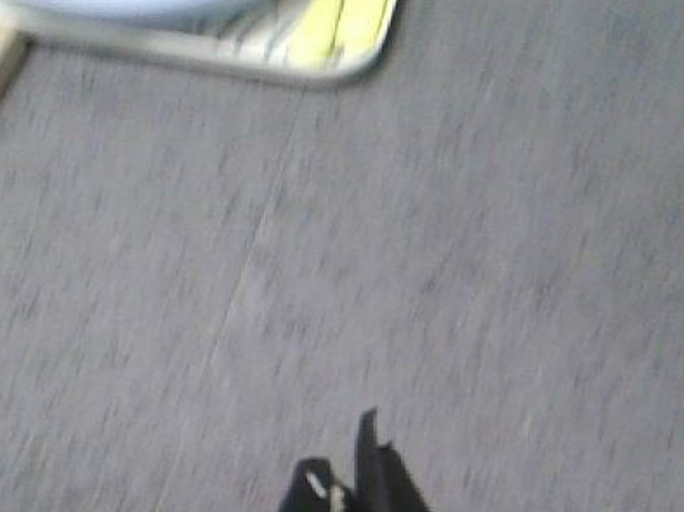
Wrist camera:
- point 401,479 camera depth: 4 inches
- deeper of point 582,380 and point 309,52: point 309,52
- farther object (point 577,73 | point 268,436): point 577,73
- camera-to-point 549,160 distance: 17 inches
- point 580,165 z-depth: 17 inches
